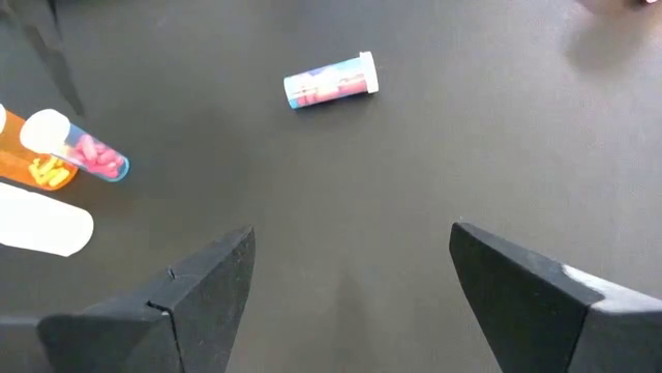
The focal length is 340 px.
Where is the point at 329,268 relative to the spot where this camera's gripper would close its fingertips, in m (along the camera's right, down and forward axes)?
(-0.010, 0.031, 0.091)

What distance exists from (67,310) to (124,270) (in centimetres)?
4.4

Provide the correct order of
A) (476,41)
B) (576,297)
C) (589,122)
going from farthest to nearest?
(476,41)
(589,122)
(576,297)

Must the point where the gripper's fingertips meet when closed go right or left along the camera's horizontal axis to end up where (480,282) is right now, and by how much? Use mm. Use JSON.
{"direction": "right", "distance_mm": 30}

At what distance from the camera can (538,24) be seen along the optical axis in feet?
0.781

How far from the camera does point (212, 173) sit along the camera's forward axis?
24.0cm

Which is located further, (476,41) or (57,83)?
(476,41)

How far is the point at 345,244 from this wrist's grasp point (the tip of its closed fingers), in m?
0.096

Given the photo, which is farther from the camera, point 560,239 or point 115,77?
point 115,77

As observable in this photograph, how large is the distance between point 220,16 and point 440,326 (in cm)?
30.1

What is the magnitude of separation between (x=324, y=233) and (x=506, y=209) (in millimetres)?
108

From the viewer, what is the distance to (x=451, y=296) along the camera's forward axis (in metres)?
0.183

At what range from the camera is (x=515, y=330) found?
0.251ft

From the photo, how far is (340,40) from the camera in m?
0.264

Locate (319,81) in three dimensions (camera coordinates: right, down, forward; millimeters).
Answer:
(-7, -71, 231)

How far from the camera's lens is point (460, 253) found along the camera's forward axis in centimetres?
10.0

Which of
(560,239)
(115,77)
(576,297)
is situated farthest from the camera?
(115,77)

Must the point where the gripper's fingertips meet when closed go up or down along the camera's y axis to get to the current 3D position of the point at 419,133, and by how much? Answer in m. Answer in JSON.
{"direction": "up", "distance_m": 0.053}

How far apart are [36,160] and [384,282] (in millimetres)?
257

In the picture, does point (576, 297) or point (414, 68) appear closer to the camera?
point (576, 297)

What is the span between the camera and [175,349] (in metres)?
0.061

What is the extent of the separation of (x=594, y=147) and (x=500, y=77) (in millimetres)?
72

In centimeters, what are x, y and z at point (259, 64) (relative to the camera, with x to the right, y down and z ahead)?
(-5.6, -9.7, 27.0)

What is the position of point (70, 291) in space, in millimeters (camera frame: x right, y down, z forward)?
(-174, 71, 224)

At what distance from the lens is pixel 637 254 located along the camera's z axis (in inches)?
6.90

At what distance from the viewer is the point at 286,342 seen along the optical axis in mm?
189

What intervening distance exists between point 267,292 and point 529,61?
0.757 feet
